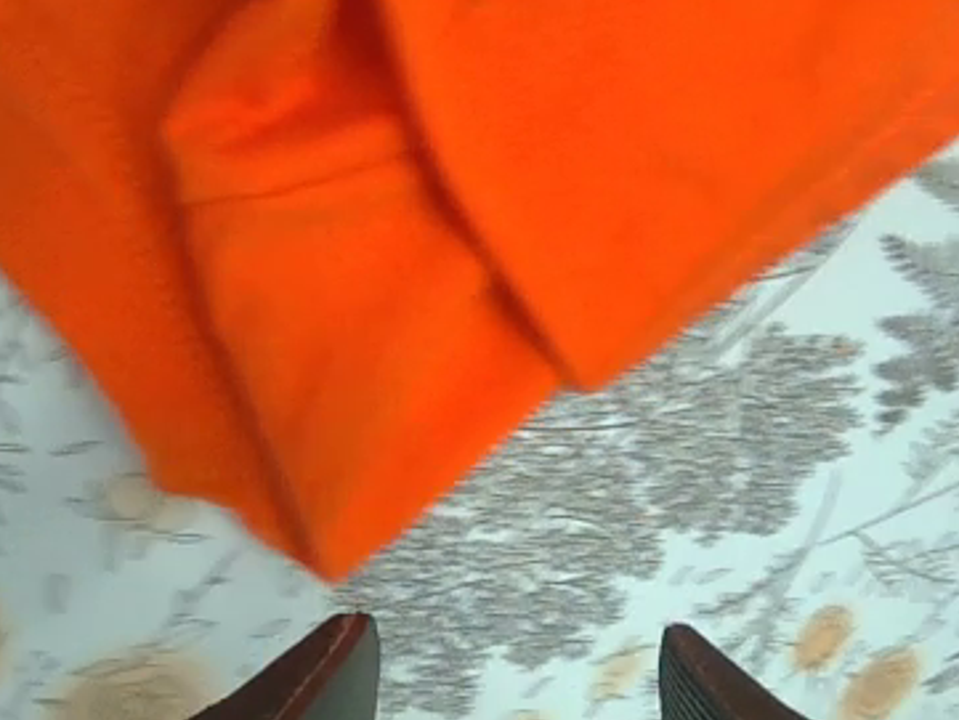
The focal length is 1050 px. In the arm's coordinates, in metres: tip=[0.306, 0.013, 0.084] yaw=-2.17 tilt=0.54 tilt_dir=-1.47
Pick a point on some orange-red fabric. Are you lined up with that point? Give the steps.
Orange-red fabric: pixel (359, 160)
Where the gripper would land: (388, 475)
Error right in the image ~ -0.002 m
Error up in the image ~ 0.057 m
Image right, in the arm's axes = (cos(yaw), sin(yaw)) = (cos(-2.17), sin(-2.17)) = (-0.564, -0.826)
Image up, in the arm's axes = (-sin(yaw), cos(yaw)) = (0.826, -0.564)
Move = error right * image right + error up * image up = -0.002 * (-0.564, -0.826) + 0.057 * (0.826, -0.564) = (0.048, -0.030) m
Target = tip + move = (0.306, 0.013) + (0.048, -0.030) = (0.354, -0.017) m
Distance to move = sqrt(0.048**2 + (-0.030)**2) = 0.057 m
Lined up (within 0.02 m)? 0.057 >= 0.02, so no
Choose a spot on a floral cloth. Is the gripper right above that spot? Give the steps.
Floral cloth: pixel (944, 442)
Where the gripper would land: (388, 475)
Error right in the image ~ 0.159 m
Error up in the image ~ -0.034 m (as if seen from straight overhead; perspective puts the point's pixel above the landing spot)
Image right, in the arm's axes = (cos(yaw), sin(yaw)) = (cos(-2.17), sin(-2.17)) = (-0.564, -0.826)
Image up, in the arm's axes = (-sin(yaw), cos(yaw)) = (0.826, -0.564)
Move = error right * image right + error up * image up = 0.159 * (-0.564, -0.826) + (-0.034) * (0.826, -0.564) = (-0.118, -0.112) m
Target = tip + move = (0.306, 0.013) + (-0.118, -0.112) = (0.188, -0.099) m
Distance to move = sqrt((-0.118)**2 + (-0.112)**2) = 0.163 m
Lined up (within 0.02 m)? 0.163 >= 0.02, so no
